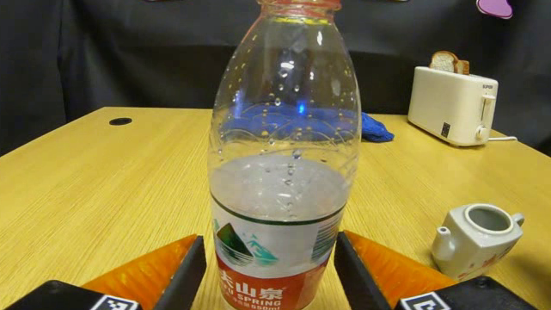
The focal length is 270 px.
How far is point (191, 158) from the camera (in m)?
0.375
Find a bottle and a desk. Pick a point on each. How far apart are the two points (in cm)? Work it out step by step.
Bottle: pixel (284, 157), depth ≈ 9.1 cm
Desk: pixel (52, 192), depth ≈ 24.1 cm
Gap in the image plane ≈ 28.0 cm
Depth gap = 24.1 − 9.1 = 15.0 cm
Total distance = √(gap in the image plane² + depth gap²) = √(28.0² + 15.0²) = 31.8 cm
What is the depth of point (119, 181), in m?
0.292
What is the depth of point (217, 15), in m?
0.574
